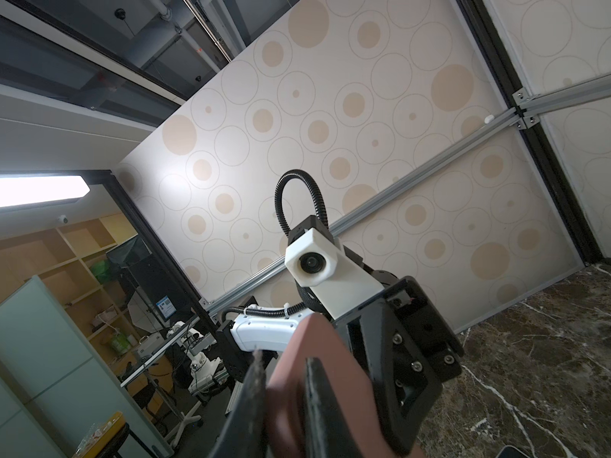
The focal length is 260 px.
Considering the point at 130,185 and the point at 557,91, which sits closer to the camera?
the point at 557,91

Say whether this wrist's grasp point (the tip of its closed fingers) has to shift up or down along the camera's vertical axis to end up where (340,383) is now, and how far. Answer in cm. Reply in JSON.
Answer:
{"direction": "down", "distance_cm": 2.0}

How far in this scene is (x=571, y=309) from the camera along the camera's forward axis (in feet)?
2.103

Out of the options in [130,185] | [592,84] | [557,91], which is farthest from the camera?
[130,185]

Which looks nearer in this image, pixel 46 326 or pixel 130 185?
pixel 130 185

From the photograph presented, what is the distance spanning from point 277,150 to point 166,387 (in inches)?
137.13

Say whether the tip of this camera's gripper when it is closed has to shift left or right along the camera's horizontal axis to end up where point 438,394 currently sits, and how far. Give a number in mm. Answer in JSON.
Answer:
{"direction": "right", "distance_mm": 98}

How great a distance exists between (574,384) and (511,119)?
55.4 cm

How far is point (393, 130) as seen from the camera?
711 mm

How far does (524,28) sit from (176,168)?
894mm

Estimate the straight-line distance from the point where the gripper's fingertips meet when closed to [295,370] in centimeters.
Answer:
1.1

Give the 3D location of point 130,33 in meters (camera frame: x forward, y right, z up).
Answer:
(2.577, -1.862, 1.954)

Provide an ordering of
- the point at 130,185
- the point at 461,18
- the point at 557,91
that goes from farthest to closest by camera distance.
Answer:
the point at 130,185, the point at 461,18, the point at 557,91

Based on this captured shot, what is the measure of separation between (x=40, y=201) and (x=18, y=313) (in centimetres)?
242.8

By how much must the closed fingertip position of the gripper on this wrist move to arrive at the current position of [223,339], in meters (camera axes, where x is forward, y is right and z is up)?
(0.339, -0.134, -0.128)

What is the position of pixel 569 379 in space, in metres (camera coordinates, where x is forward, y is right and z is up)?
(0.530, 0.503, -0.268)

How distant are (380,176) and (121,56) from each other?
98.21 inches

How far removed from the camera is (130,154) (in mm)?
721

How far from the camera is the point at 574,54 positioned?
531mm

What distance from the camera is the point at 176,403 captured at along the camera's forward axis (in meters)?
0.073

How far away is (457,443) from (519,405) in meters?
0.138

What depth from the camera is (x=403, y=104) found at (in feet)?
2.292

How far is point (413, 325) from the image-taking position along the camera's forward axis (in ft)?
0.662

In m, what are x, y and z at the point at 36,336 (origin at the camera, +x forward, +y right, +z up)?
(1.982, -2.250, -0.836)

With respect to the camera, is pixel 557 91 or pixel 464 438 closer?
pixel 464 438

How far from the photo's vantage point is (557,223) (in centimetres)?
75.2

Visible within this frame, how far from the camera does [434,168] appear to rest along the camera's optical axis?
708 mm
